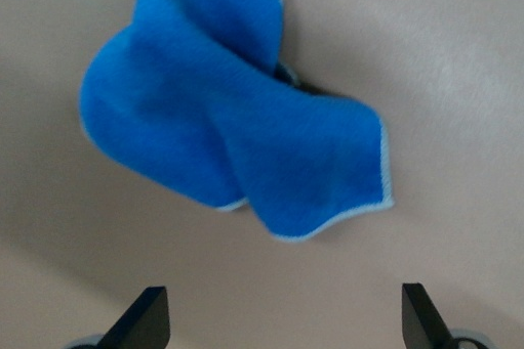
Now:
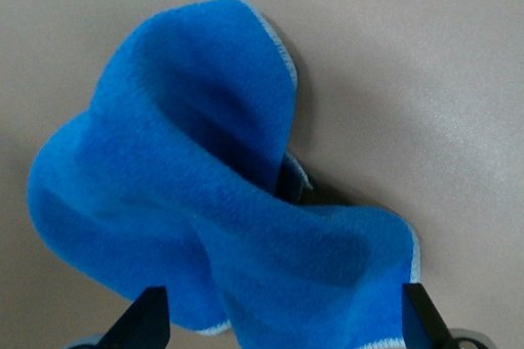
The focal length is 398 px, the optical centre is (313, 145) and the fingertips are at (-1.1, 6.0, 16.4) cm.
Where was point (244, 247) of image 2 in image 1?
[249, 115]
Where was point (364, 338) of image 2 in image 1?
[347, 204]
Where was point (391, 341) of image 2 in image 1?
[368, 206]
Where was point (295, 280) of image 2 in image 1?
[288, 139]
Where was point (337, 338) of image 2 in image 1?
[325, 195]
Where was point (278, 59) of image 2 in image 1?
out of view
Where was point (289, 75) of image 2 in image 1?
out of view
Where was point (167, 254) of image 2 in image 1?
[191, 147]
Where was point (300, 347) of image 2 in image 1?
[296, 198]
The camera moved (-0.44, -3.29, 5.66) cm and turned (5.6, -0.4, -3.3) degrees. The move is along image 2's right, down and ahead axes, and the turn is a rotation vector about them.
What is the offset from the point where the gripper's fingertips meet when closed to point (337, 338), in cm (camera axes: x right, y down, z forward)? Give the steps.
In image 1: (325, 195)
Lens distortion: small
Corrected for the turn = (325, 195) rotated by (-5.6, 0.4, 3.3) degrees = (324, 236)
Parallax in y = 236 - 338 = -102 px
Pixels from centre = 236 - 145 = 91 px
Depth = (focal length * move down - pixels from centre * move ahead) / parallax = (398 * (-3.29) - 91 * 5.66) / (-102) = (-1309.42 - 515.06) / (-102) = -1824.48 / (-102) = 17.9 cm
Right of the camera = (x - centre x) * depth / focal length = (337 - 313) * 17.9 / 398 = 1.1 cm
Down from the camera = (y - centre y) * depth / focal length = (338 - 145) * 17.9 / 398 = 8.7 cm
Offset = (right, down, depth) - fingertips = (1.1, 8.7, 17.9) - (-1.1, 6.0, 16.4) = (2.2, 2.7, 1.5) cm
If I closed now, would that point be between the fingertips? no
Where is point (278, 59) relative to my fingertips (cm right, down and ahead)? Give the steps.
In image 1: out of view, so can't triangulate
Depth: about 17.7 cm
Right of the camera = (x - centre x) * depth / focal length = (278 - 313) * 17.7 / 398 = -1.6 cm
Down from the camera = (y - centre y) * depth / focal length = (59 - 145) * 17.7 / 398 = -3.8 cm
Offset = (right, down, depth) - fingertips = (-1.6, -3.8, 17.7) - (-1.1, 6.0, 16.4) = (-0.5, -9.8, 1.3) cm
If I closed now, would that point be between the fingertips? no
